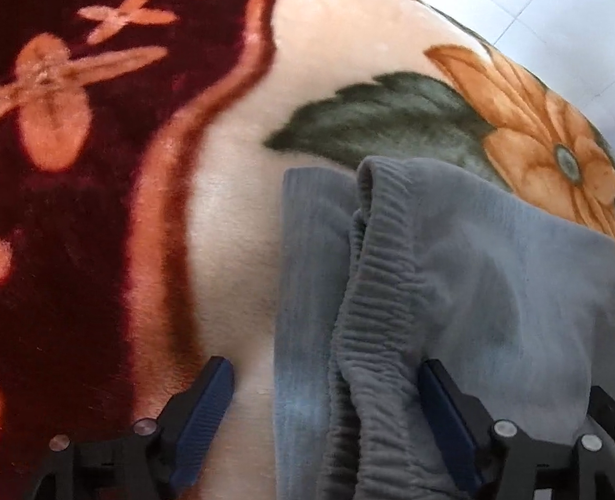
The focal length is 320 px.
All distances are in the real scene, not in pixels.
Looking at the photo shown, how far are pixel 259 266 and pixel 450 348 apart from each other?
81 millimetres

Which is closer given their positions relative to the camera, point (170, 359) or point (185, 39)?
point (170, 359)

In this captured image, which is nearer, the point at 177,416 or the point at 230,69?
the point at 177,416

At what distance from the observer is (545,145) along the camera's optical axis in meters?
0.335

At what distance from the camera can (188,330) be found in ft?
0.355

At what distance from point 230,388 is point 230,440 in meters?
0.019

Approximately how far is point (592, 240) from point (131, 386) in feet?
0.927

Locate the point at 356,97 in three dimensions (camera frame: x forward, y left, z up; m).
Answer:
(0.227, -0.036, 0.118)

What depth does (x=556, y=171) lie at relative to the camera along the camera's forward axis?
0.325m

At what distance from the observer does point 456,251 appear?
122 millimetres

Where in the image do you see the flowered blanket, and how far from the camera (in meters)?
(233, 215), 0.135 meters

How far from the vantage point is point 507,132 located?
310mm

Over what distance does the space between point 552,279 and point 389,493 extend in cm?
15.3

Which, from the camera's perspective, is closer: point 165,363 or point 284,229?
point 165,363

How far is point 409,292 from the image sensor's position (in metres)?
0.106

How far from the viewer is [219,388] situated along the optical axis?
0.306ft

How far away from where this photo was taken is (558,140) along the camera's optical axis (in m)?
0.354

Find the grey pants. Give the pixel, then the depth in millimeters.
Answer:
(494, 288), 122 millimeters

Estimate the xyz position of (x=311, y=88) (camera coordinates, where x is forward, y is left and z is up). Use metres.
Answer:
(0.215, -0.002, 0.119)
